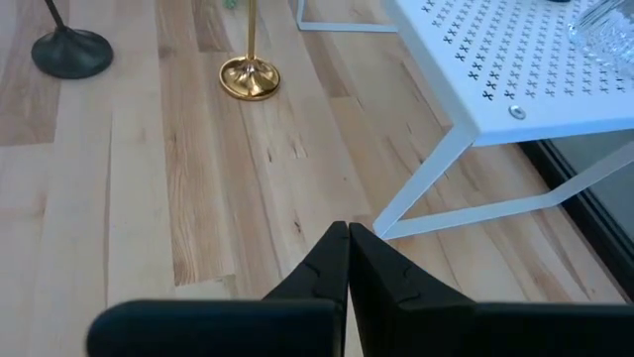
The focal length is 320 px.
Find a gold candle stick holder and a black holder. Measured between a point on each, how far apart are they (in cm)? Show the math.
Gold candle stick holder: at (250, 75), depth ≈ 34.4 cm
Black holder: at (71, 53), depth ≈ 30.7 cm
Gap across the image ≈ 16.5 cm
Depth gap = 34.4 - 30.7 = 3.7 cm
Distance = sqrt(gap across the image^2 + depth gap^2) = sqrt(16.5^2 + 3.7^2) = 16.9 cm
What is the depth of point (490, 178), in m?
0.356
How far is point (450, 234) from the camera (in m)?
0.307
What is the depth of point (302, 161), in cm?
31.6
